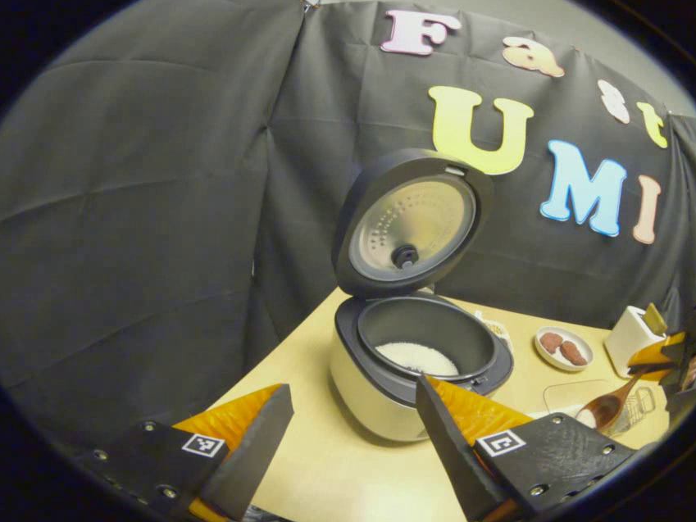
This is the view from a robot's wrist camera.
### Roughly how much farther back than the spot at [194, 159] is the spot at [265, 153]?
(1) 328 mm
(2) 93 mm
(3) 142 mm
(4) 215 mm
(4) 215 mm

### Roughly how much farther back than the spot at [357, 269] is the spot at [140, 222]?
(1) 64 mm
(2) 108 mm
(2) 108 mm

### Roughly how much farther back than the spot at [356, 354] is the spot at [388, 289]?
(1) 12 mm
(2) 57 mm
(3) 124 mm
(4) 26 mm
(3) 124 mm

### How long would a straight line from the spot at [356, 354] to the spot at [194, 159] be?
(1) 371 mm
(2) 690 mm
(2) 690 mm

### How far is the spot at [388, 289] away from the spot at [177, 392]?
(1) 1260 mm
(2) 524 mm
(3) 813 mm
(3) 813 mm

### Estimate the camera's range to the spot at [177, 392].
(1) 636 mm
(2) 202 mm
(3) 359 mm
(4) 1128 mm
(1) 636 mm

